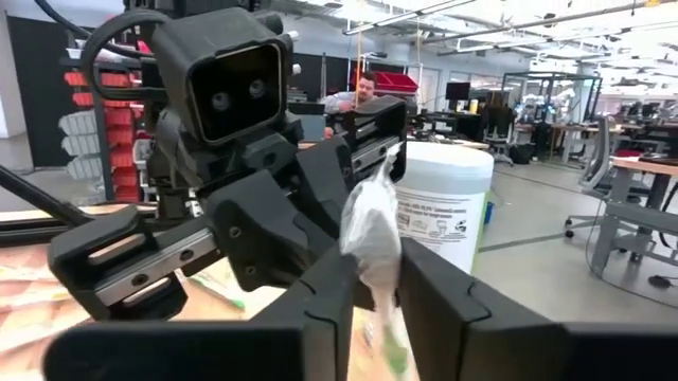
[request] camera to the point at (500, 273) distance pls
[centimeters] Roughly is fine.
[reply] Roughly 226 cm
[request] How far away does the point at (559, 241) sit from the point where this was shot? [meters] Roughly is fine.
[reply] Roughly 2.84 m
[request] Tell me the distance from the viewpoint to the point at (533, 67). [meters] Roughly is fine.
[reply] Roughly 5.31 m
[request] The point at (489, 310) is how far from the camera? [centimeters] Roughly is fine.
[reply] Roughly 6 cm
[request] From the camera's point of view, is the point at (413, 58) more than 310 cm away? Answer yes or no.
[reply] Yes
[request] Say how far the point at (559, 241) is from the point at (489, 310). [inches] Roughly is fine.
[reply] Roughly 131 in
